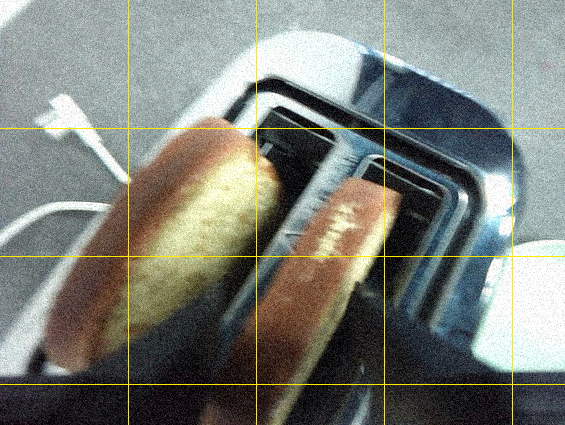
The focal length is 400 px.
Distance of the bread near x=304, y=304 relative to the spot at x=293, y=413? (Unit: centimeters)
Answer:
The spot at x=293, y=413 and the bread near x=304, y=304 sit about 6.0 cm from each other.
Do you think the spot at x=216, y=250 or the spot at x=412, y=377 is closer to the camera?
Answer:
In the comparison between the spot at x=216, y=250 and the spot at x=412, y=377, the closer to the camera is the spot at x=412, y=377.
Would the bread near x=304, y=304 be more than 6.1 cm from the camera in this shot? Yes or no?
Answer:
yes
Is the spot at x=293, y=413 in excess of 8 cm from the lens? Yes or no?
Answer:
yes
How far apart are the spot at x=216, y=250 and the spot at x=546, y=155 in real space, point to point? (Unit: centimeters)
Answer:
Measured point to point, the spot at x=216, y=250 and the spot at x=546, y=155 are 36.3 cm apart.
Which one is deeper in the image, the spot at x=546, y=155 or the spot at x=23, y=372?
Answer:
Given the spot at x=23, y=372 and the spot at x=546, y=155, the farther one from the lens is the spot at x=546, y=155.
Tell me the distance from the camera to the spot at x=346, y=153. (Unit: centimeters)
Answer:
The spot at x=346, y=153 lies at roughly 19.0 cm from the camera.
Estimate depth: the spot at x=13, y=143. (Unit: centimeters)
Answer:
The camera is separated from the spot at x=13, y=143 by 41.9 cm.
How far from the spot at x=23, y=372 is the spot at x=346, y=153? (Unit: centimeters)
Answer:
distance from the spot at x=346, y=153 to the spot at x=23, y=372 is roughly 16.3 cm
